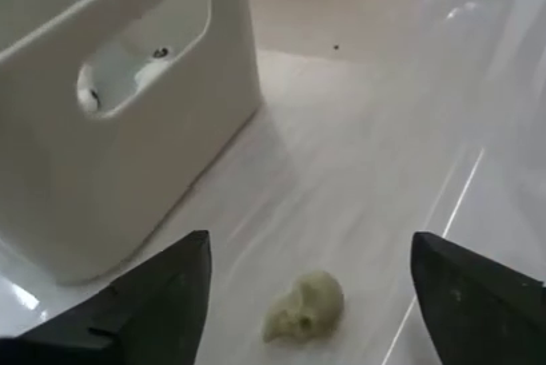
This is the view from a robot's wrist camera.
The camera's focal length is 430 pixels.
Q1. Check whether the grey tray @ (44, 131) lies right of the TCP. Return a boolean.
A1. false

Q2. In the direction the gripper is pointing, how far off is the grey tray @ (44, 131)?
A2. I'd say 0.8 centimetres.

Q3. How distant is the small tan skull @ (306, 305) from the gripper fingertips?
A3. The gap is 1.9 centimetres.

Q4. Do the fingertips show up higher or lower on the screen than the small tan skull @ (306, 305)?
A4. The fingertips are higher in the picture.

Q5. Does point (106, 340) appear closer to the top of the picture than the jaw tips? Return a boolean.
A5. False.

